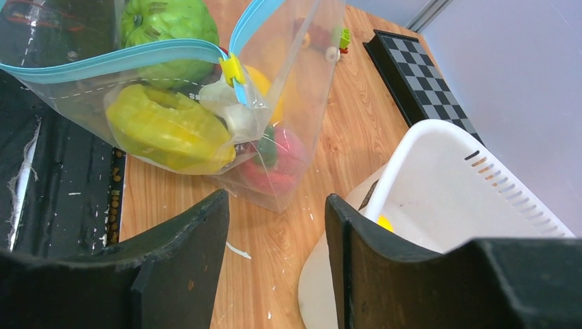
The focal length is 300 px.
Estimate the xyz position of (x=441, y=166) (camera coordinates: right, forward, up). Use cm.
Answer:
(19.0, 36.2, -0.4)

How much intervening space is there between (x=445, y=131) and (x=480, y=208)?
4.92 inches

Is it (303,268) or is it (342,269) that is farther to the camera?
(303,268)

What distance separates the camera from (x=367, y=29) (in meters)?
0.68

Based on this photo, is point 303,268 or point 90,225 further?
point 303,268

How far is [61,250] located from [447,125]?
1.290ft

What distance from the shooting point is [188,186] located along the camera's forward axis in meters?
0.31

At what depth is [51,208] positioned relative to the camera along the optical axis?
0.25 metres

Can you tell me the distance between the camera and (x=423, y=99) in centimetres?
57.0

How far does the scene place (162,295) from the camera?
74mm

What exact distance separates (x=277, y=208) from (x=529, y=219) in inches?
11.97

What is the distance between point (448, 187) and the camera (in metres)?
0.38

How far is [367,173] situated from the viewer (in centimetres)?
45.4

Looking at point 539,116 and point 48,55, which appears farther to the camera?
point 539,116

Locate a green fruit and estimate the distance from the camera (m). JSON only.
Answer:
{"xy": [168, 23], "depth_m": 0.198}

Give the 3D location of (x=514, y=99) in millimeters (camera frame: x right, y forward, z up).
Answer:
(484, 622, 136)

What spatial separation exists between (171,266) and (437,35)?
3.010 ft

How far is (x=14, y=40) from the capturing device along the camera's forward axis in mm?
294
